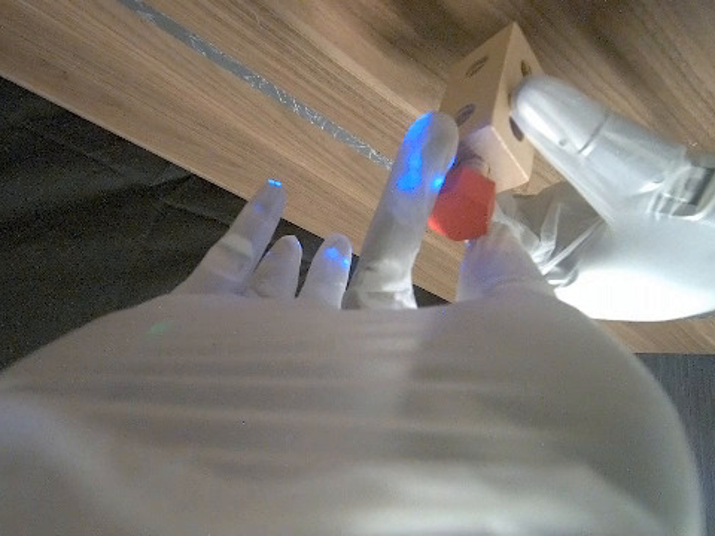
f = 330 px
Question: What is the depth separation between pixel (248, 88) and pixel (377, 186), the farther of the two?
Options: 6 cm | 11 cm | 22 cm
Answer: 11 cm

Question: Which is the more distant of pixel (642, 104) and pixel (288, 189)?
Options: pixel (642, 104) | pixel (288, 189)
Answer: pixel (288, 189)

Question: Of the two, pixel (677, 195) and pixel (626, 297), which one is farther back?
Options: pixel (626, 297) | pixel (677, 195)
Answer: pixel (626, 297)

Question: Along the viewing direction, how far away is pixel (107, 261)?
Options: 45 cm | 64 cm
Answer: 45 cm

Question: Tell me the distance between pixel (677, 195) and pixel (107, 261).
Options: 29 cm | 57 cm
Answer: 57 cm

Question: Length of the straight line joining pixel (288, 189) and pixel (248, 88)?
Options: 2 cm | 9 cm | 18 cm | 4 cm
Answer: 18 cm

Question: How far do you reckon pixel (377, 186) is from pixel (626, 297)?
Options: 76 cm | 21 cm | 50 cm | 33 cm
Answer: 33 cm

